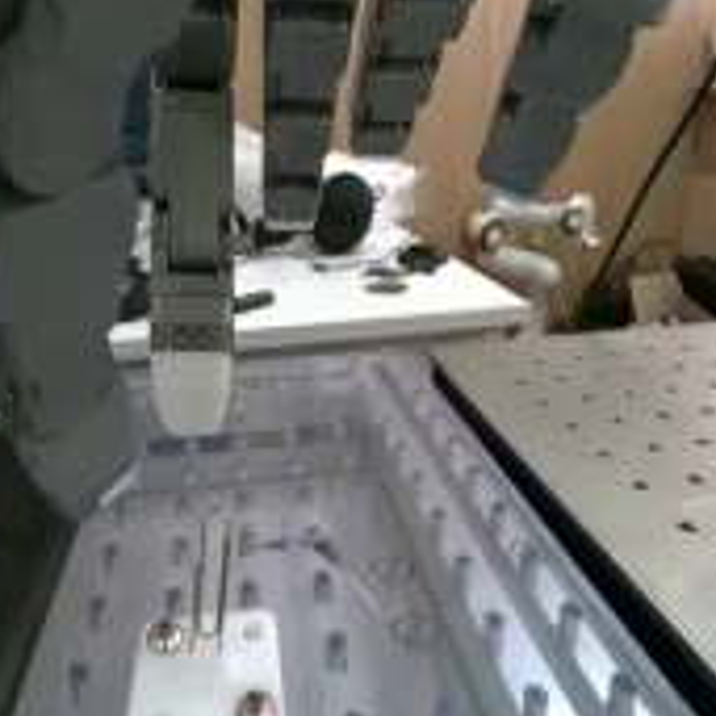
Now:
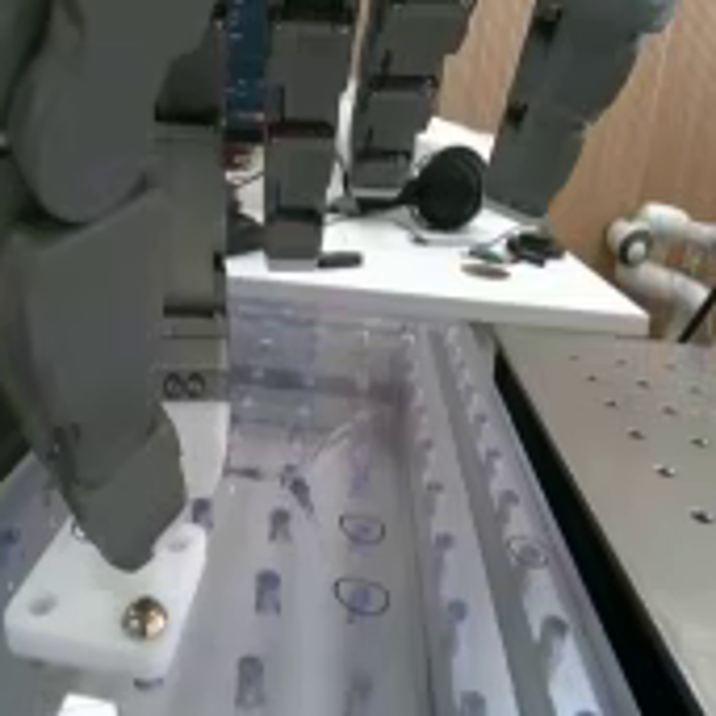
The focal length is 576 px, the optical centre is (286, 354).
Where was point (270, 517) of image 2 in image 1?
[312, 581]
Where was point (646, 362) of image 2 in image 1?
[557, 357]
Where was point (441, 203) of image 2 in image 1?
[332, 227]
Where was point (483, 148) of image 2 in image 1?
[365, 171]
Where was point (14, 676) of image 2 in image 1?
out of view
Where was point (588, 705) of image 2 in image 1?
[614, 668]
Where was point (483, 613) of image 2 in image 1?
[511, 615]
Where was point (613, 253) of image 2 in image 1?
[474, 244]
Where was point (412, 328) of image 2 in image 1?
[357, 364]
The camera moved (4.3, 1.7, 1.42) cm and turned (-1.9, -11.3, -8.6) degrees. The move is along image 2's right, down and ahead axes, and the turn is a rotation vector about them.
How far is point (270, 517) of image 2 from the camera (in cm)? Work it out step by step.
Match in image 1: (312, 581)
Lens distortion: small, but non-square pixels can throw off triangulation
Estimated depth ~ 17.7 cm
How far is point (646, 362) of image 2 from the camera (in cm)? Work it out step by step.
Match in image 1: (557, 357)
Lens distortion: small
Without the rotation = (557, 357) rotated by (1.9, 11.3, 8.6) degrees = (709, 392)
Disparity in x = 709 - 646 = 63 px
Pixels from centre = 709 - 286 = 423 px
Depth = (focal length * move right - pixels from centre * move ahead) / disparity = (576 * 4.3 - 423 * 1.42) / 63 = (2476.8 - 600.66) / 63 = 1876.14 / 63 = 29.8 cm
